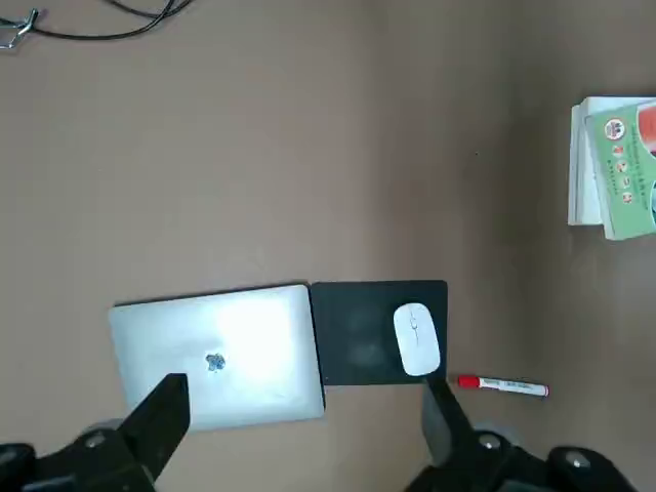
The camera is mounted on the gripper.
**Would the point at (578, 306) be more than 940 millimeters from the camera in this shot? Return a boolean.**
False

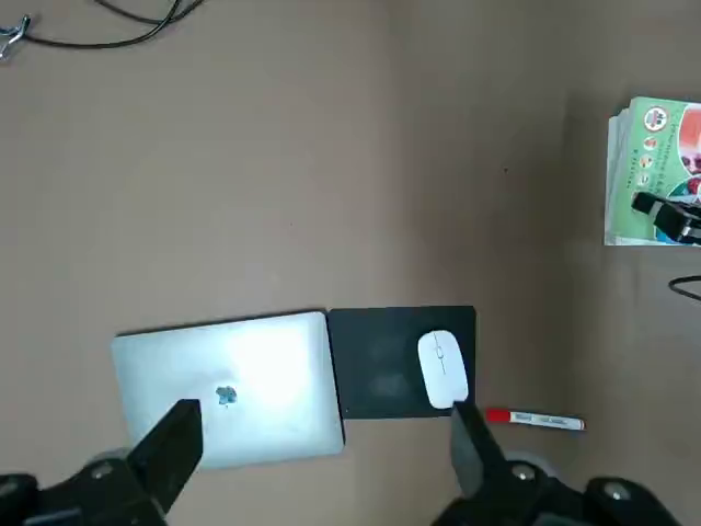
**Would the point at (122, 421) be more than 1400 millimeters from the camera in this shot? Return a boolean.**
False

